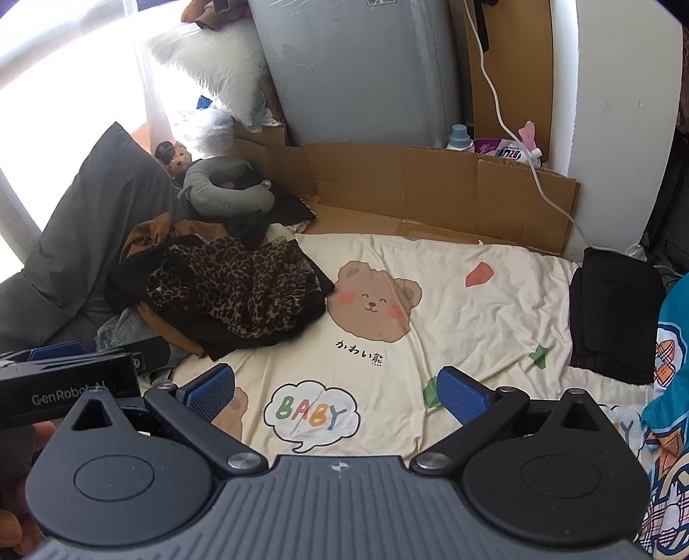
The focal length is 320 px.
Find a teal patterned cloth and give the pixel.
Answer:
[672,345]

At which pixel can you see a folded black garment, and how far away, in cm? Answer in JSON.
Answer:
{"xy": [616, 310], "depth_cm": 47.1}

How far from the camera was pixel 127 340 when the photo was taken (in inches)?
25.67

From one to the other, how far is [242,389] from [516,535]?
2.105ft

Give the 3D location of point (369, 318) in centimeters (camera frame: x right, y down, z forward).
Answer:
(5.4, 5.3, 66.0)

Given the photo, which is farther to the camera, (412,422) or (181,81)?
(181,81)

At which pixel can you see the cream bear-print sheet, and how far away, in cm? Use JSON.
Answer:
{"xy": [474, 319], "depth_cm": 59.8}

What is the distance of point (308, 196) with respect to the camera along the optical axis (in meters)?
1.025

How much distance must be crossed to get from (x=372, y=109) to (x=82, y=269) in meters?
0.824

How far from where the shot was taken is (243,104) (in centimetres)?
71.6

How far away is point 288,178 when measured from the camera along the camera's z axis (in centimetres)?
99.1

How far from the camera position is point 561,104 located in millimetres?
482

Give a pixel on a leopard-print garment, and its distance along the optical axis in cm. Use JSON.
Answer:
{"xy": [233, 289], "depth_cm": 69.3}

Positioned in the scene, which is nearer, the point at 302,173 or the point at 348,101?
the point at 348,101

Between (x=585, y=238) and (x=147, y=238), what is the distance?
107.9cm

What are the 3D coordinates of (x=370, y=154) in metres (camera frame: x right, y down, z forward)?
(0.070, -0.360, 0.779)

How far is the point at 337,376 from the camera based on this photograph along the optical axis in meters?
0.592

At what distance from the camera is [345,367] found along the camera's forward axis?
60.1 centimetres

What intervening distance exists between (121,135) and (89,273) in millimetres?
384

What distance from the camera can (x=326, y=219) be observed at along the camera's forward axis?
93.6 cm

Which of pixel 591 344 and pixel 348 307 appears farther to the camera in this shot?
pixel 348 307
